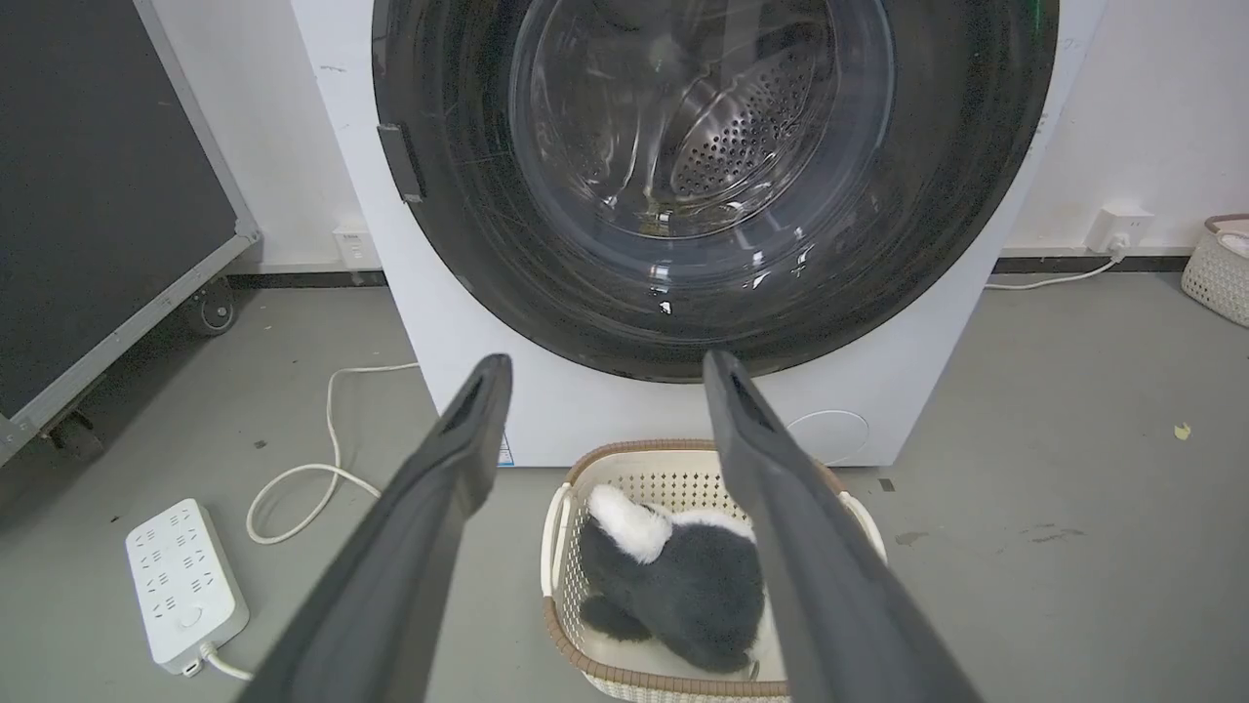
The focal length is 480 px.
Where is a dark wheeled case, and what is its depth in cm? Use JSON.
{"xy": [97, 195], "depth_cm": 72.0}
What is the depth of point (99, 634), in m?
0.541
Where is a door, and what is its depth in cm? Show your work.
Pixel: (977, 195)
Edge pixels: (401, 191), (1005, 191)
Size in the image = 1005 - 401 = 604 px
Actual size ≈ 47.6 cm
Depth = focal length × actual size / size in the image = 480 × 47.6 / 604 = 37.8 cm
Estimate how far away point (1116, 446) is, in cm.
67.9
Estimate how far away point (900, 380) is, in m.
0.544
